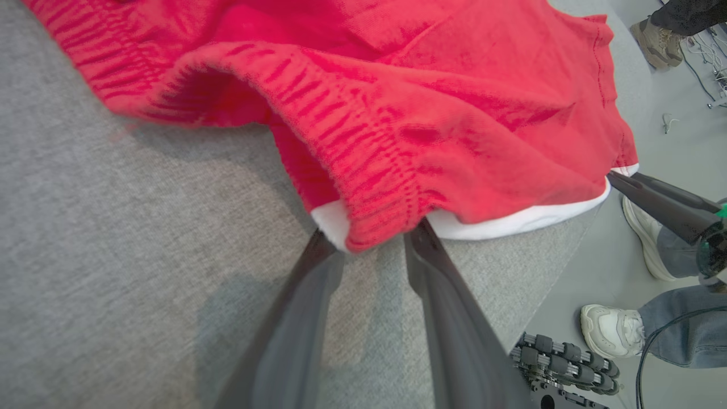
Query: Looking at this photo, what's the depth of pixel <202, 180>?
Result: Estimated at 0.090 meters.
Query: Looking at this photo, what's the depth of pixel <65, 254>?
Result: Estimated at 0.072 meters.
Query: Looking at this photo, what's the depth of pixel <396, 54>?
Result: Estimated at 0.112 meters.
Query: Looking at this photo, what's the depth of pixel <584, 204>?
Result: Estimated at 0.171 meters.
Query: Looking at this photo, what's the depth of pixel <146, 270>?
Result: Estimated at 0.078 meters.
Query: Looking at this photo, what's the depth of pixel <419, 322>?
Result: Estimated at 0.114 meters.
